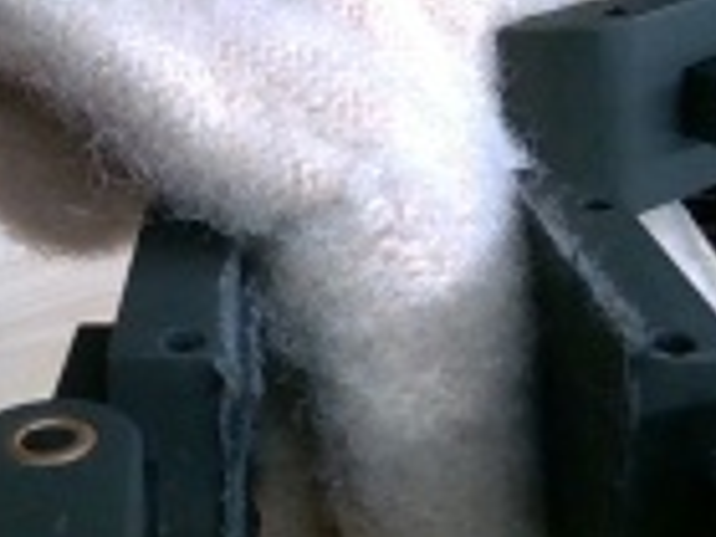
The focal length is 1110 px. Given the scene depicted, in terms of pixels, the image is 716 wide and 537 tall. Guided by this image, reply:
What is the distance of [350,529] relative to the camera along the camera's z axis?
9.1cm

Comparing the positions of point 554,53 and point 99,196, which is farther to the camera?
point 554,53

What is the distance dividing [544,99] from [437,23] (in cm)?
1.5

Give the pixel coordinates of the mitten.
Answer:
(43, 12)

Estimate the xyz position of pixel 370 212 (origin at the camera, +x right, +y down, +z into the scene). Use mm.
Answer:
(1, -5, 88)

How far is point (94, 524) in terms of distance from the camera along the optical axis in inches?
2.40

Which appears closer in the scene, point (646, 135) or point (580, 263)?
point (580, 263)

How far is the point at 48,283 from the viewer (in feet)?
1.13

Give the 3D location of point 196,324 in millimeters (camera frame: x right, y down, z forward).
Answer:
(-11, 4, 77)

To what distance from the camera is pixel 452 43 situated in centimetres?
12.0

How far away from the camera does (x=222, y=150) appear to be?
87 mm

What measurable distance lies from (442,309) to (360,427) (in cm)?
1.1

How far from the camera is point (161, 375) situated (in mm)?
73

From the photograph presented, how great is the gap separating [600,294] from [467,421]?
0.02 meters

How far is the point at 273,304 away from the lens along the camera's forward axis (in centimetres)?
8.9

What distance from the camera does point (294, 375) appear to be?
0.295 feet

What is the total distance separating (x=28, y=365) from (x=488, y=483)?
25.8cm
